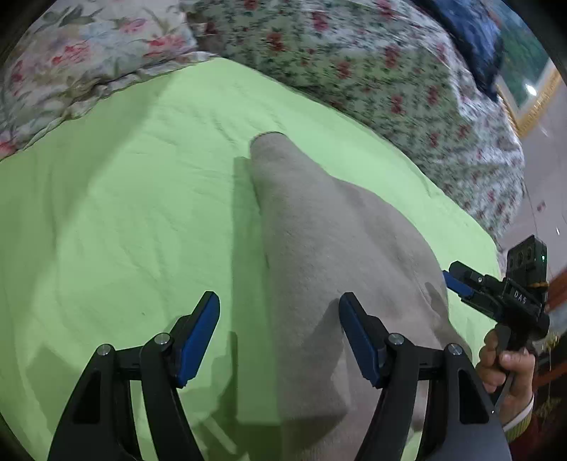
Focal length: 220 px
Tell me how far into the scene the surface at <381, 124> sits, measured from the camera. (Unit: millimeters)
407 mm
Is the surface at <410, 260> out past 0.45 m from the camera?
no
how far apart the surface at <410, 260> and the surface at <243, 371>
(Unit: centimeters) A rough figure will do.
19 cm
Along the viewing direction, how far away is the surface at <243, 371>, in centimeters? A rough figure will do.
13 cm
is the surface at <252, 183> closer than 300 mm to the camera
yes
